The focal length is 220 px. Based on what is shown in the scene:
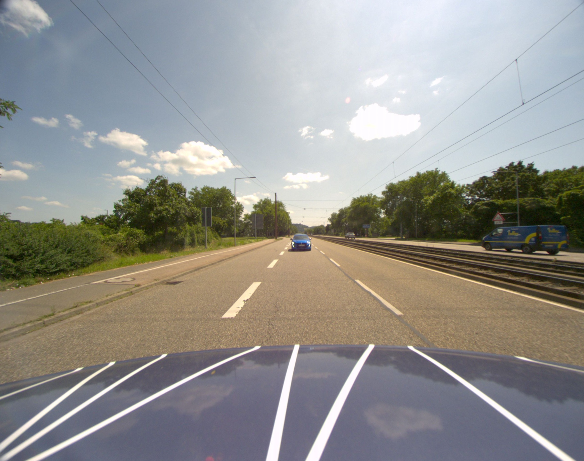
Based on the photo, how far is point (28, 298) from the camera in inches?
226

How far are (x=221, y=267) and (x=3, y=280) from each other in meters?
6.94

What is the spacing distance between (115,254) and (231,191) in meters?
54.8

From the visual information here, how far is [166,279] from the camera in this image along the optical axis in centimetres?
816

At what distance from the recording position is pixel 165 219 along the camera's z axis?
14600 mm

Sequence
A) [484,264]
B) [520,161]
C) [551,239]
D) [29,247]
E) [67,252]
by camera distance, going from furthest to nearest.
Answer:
1. [520,161]
2. [551,239]
3. [484,264]
4. [67,252]
5. [29,247]

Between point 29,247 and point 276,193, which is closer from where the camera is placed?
point 29,247

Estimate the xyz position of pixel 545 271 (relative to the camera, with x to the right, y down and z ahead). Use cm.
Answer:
(1075, 176, 906)

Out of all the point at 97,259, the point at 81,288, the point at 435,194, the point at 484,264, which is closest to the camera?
the point at 81,288

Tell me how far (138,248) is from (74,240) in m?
4.90

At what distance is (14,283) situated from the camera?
6477 millimetres

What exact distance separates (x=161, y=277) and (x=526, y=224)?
36770 mm

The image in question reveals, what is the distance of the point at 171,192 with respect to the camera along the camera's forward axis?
51.8ft

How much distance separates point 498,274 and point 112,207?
2033 cm

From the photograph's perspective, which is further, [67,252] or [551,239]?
[551,239]

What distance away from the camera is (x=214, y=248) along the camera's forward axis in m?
21.0

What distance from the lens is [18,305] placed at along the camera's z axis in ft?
17.1

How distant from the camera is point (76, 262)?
8.24m

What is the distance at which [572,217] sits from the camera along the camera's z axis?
2076cm

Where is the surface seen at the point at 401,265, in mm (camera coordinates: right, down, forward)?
(5237, 1688, 10386)

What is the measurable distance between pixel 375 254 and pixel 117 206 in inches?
670

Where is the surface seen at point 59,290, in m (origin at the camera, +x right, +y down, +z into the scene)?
(-6.66, 1.73, 6.46)

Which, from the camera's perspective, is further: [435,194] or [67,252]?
[435,194]
